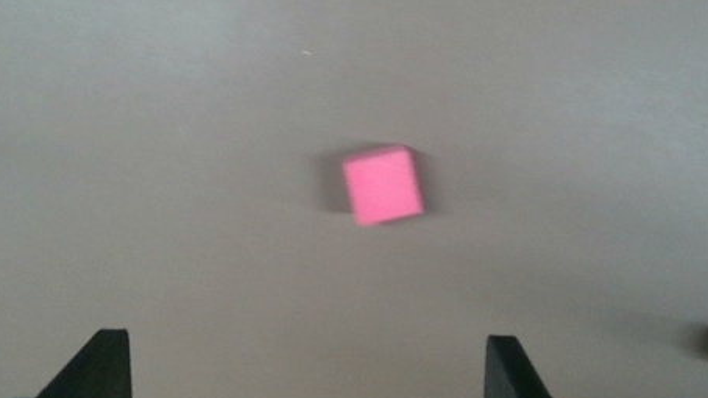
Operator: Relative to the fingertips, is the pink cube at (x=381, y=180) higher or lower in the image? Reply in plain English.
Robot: In the image, the pink cube at (x=381, y=180) appears higher than the fingertips.
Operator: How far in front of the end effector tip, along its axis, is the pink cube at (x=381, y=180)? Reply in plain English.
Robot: The approach-axis offset between the TCP and the pink cube at (x=381, y=180) is 38.8 centimeters.
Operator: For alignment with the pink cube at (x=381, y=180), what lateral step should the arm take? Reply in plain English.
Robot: The left/right displacement of the pink cube at (x=381, y=180) relative to the tool tip is 4.1 centimeters right.
